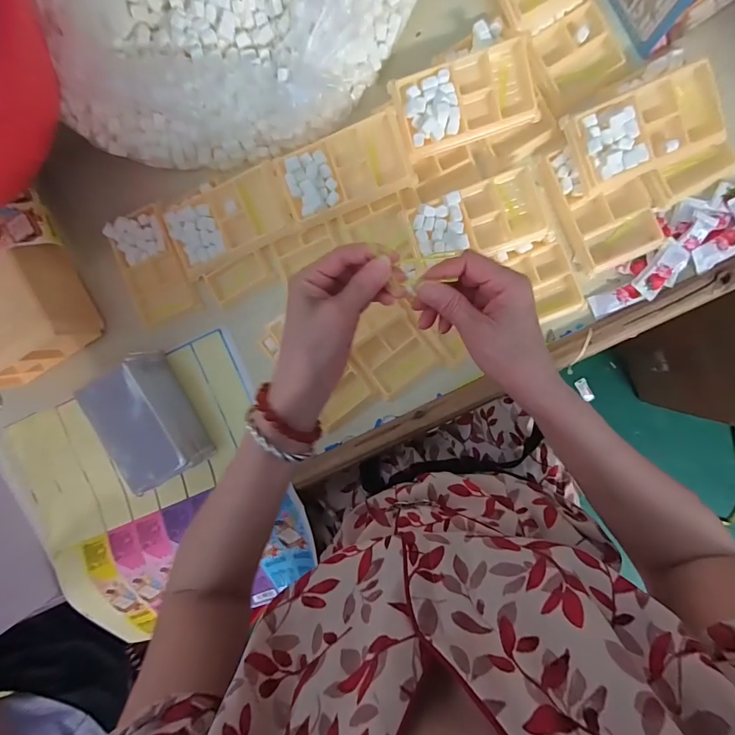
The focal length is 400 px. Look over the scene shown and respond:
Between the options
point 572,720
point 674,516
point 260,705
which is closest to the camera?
point 572,720

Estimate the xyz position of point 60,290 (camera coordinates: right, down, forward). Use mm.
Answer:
(-350, -88, 450)

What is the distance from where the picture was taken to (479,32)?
15.31 inches

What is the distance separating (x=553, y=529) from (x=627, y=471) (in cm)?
9.5

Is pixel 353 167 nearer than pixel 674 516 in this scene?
No

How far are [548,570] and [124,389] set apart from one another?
0.422 meters

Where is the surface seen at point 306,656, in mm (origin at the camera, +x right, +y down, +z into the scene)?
(-39, 185, 253)

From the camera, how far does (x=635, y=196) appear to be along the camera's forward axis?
405mm

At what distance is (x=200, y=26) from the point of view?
40.0 centimetres

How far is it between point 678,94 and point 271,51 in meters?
0.402

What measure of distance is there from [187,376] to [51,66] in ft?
1.033

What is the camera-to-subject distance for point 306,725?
201 mm

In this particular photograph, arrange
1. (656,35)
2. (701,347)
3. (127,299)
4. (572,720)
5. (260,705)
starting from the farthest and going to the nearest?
(701,347) > (127,299) > (656,35) > (260,705) > (572,720)

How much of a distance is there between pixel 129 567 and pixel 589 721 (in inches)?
19.96

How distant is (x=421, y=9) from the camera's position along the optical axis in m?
0.414

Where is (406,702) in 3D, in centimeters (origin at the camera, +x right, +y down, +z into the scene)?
(1.9, 16.2, 19.1)

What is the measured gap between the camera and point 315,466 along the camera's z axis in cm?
45.0

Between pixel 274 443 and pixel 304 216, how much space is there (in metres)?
0.250

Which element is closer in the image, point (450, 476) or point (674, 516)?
point (674, 516)

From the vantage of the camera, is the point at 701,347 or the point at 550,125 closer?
the point at 550,125

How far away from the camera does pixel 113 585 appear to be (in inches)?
19.49

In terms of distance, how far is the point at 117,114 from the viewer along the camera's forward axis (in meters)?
0.402

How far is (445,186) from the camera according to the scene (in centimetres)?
42.3
